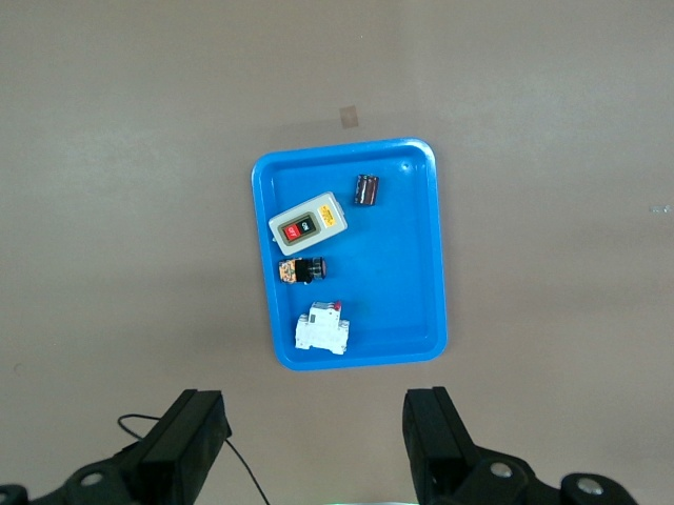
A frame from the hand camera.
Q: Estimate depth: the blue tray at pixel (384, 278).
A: 63.2 cm.
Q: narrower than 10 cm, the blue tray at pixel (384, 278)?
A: No.
